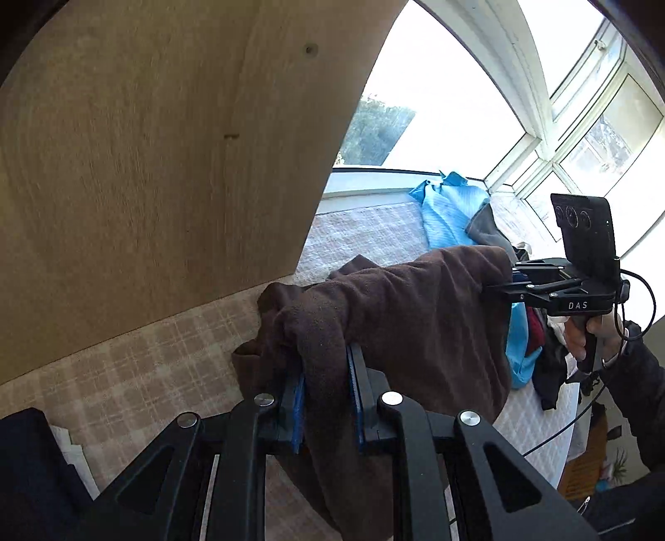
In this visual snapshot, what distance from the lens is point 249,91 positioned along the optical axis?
9.8 centimetres

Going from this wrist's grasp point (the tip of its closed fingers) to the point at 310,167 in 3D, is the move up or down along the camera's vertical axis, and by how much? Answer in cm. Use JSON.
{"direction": "up", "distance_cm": 11.3}

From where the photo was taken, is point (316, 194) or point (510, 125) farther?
point (510, 125)

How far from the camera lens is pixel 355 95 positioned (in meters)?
0.131

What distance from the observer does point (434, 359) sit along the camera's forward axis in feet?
0.513

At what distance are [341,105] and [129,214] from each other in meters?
0.143

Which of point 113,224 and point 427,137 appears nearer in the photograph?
point 113,224

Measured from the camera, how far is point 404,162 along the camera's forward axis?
45.6 centimetres

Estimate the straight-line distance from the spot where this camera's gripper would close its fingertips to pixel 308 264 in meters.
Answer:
0.164

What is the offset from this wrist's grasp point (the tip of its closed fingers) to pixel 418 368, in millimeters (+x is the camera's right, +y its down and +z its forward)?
(57, 21, 20)

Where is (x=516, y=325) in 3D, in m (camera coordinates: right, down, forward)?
(0.271, 0.065, 0.297)

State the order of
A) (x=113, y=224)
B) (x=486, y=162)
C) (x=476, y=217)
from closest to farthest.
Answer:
(x=113, y=224)
(x=476, y=217)
(x=486, y=162)

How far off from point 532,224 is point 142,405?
4.972ft

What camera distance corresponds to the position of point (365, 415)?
0.071 metres

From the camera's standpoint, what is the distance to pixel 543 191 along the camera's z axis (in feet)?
3.567

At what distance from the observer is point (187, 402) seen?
0.164 meters

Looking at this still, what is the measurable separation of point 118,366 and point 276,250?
0.587 feet

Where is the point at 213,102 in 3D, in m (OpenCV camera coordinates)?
(-0.057, -0.085, 0.092)

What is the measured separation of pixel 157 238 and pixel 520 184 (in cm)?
166.9

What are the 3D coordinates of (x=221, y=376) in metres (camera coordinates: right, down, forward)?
(-0.090, 0.079, 0.188)

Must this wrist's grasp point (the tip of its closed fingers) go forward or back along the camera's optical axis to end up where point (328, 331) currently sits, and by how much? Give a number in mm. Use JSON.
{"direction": "back", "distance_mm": 30}

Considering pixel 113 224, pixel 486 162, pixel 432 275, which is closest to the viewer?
pixel 113 224

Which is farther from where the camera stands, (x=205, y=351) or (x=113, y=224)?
(x=205, y=351)

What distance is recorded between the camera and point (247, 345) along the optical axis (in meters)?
0.196

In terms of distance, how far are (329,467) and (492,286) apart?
197 millimetres

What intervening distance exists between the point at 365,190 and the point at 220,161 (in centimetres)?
30.7

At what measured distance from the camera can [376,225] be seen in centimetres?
37.0
